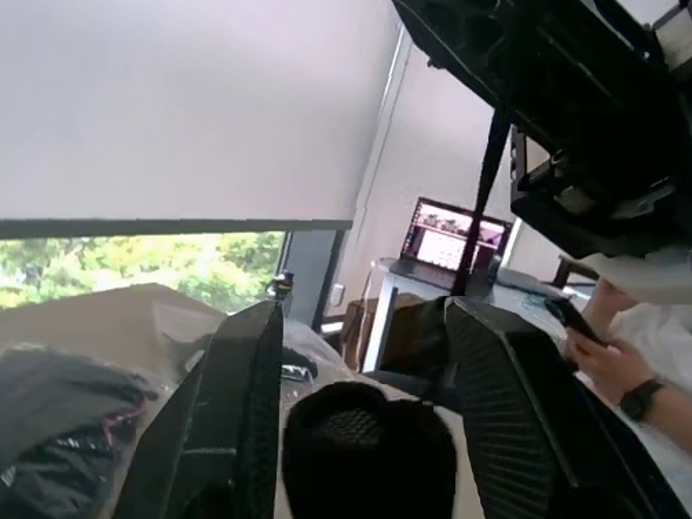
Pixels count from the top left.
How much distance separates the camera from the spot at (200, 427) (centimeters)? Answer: 6.3
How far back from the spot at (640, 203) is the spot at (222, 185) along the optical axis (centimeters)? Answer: 85.0
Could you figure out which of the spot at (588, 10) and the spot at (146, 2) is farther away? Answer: spot at (146, 2)
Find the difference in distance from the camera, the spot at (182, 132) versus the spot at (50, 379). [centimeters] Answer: 51.4
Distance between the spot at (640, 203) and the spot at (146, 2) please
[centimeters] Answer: 77.8
